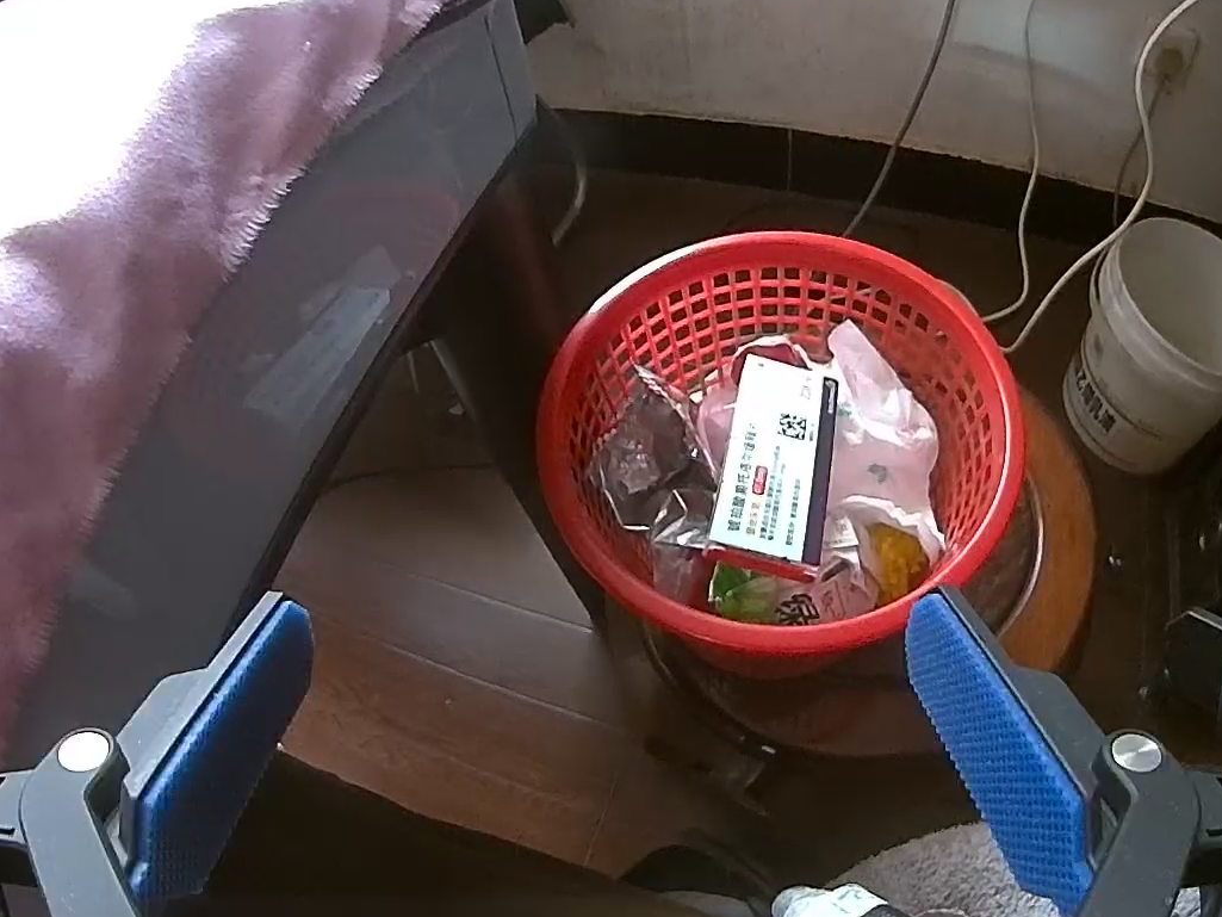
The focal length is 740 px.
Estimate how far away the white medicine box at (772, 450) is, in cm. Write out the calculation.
Actual span ≈ 4.6 cm
Endpoints: (726, 441), (831, 462)
Span in pixels = √((831 − 726)² + (462 − 441)²) = 107 px
Distance from the camera = focal length × actual span ÷ span in pixels = 740 × 4.6 ÷ 107 = 31.8 cm
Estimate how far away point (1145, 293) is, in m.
0.766
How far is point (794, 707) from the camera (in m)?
0.391
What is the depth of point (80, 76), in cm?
15.9
